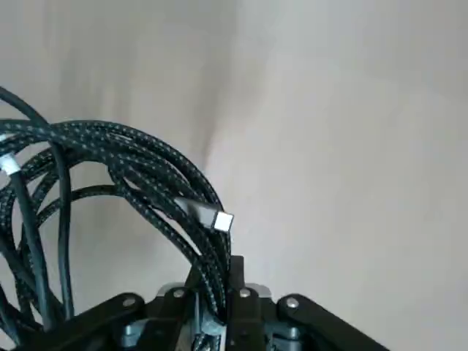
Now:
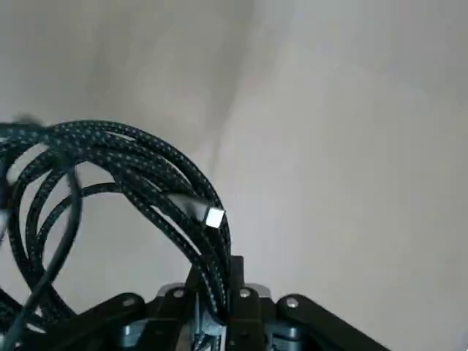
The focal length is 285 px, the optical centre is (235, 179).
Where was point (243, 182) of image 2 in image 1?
[247, 207]
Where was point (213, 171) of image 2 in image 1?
hidden
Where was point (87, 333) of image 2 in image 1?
on the gripper
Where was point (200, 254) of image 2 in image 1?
on the gripper
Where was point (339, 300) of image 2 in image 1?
[360, 326]
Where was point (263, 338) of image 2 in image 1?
on the gripper
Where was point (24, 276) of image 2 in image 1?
moved
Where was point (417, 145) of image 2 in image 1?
[431, 153]
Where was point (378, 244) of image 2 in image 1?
[397, 262]
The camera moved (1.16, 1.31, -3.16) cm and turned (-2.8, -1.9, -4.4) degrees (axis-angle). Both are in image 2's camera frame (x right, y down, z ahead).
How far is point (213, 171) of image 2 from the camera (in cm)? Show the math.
Match in image 1: hidden, so can't triangulate
Depth by eye ≈ 33.9 cm
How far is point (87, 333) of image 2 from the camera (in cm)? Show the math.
Match in image 1: it moves with the camera, so can't triangulate
Depth by eye ≈ 8.7 cm
